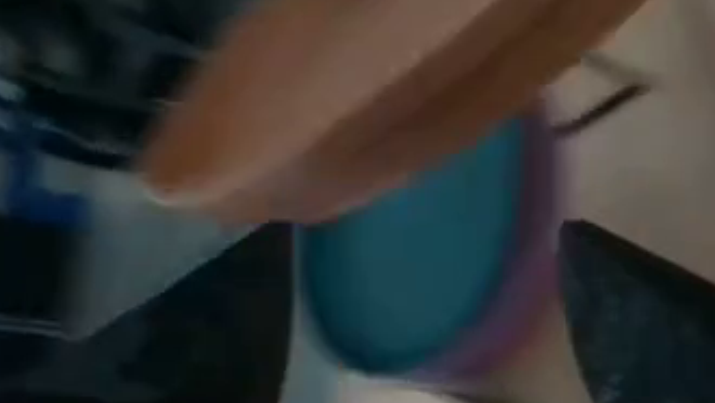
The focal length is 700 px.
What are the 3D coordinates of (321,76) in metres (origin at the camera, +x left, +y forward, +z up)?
(0.011, 0.219, 0.040)

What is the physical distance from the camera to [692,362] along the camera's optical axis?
0.237 ft

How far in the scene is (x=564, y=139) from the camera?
1.798ft

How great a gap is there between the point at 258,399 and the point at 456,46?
0.075 m

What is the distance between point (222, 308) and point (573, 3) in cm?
9.1

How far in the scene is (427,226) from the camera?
0.384 meters

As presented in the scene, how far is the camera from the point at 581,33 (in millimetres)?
133

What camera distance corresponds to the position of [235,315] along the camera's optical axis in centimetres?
7.5

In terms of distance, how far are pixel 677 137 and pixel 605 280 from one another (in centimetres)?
42.1

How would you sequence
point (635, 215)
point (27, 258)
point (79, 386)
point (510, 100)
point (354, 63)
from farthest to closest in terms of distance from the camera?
point (27, 258)
point (635, 215)
point (354, 63)
point (510, 100)
point (79, 386)

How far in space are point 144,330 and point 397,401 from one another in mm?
329

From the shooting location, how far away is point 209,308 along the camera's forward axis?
0.249 ft

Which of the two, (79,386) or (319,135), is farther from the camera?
(319,135)

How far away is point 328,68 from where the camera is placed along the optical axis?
222 millimetres

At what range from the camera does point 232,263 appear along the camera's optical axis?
0.088 metres

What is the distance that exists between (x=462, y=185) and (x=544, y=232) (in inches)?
1.97

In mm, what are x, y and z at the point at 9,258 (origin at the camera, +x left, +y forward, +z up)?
(1945, 4015, -313)

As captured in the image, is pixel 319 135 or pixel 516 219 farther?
pixel 516 219

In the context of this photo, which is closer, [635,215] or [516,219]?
[516,219]

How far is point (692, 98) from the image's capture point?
1.513ft

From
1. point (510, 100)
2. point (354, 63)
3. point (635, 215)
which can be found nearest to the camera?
point (510, 100)

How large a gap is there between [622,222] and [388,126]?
394 millimetres

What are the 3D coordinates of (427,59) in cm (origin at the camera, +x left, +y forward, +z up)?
(-1.3, 13.1, 2.7)
